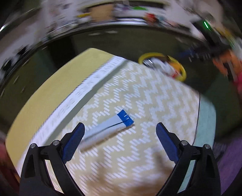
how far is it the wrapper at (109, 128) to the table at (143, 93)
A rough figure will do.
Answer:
Best guess: 128 mm.
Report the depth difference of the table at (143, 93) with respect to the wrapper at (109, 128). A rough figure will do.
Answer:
68 mm.
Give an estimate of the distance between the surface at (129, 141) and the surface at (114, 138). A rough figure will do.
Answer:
31 mm
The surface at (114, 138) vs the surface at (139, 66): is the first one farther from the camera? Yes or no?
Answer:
no
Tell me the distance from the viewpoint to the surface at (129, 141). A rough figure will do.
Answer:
Depth: 168 mm.
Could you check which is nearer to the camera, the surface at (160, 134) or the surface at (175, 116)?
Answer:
The surface at (160, 134) is closer.
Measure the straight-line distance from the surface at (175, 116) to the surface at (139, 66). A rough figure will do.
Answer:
~205 mm
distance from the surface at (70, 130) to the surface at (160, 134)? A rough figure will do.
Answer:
189 mm
